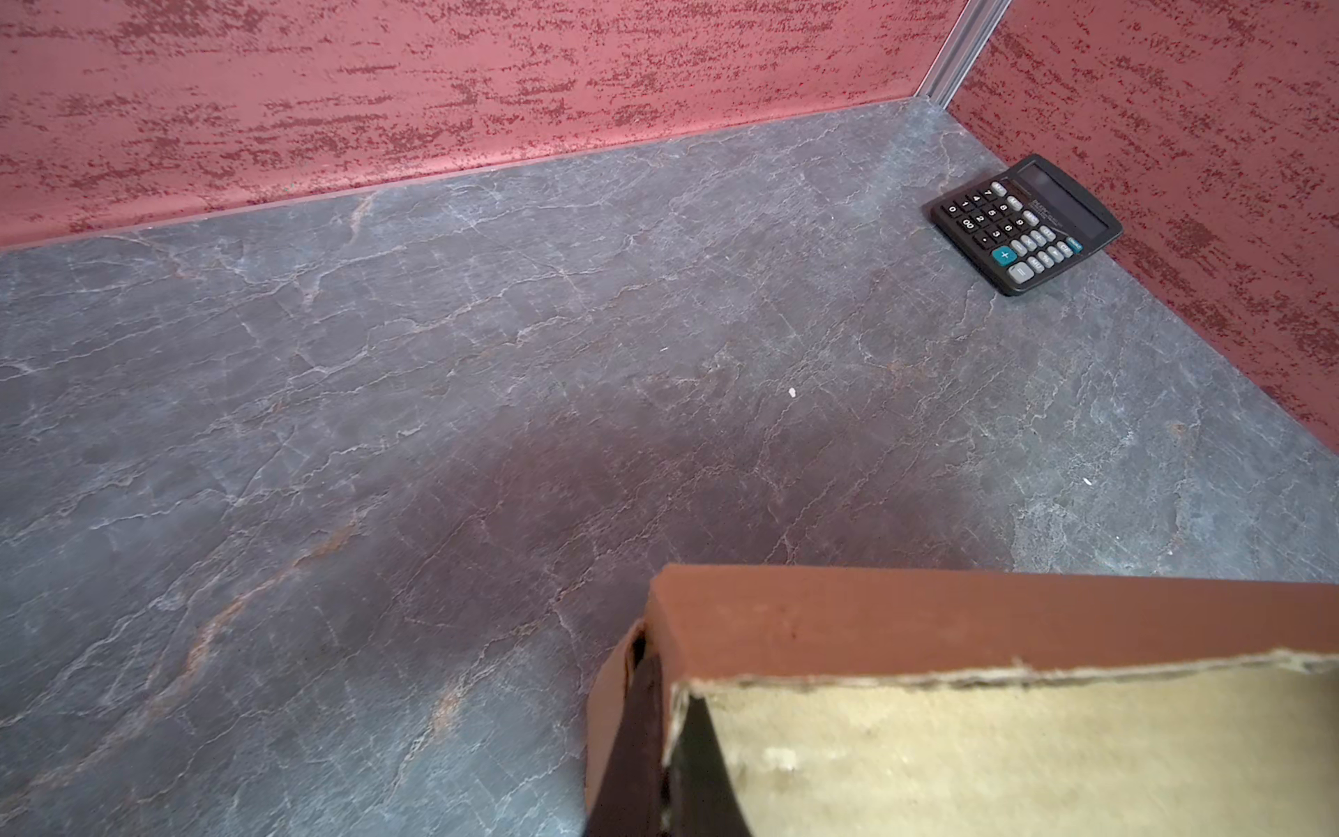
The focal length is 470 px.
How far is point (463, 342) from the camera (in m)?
0.316
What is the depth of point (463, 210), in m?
0.374
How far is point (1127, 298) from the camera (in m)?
0.478
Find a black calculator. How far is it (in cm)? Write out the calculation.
Position in the image: (1025, 222)
Edge pixels: (996, 175), (1060, 273)
Apparent span = √((1060 - 996)² + (273 - 175)²) = 117 px
True span ≈ 12.1 cm
Depth = focal length × true span / apparent span = 470 × 12.1 / 117 = 48.6 cm
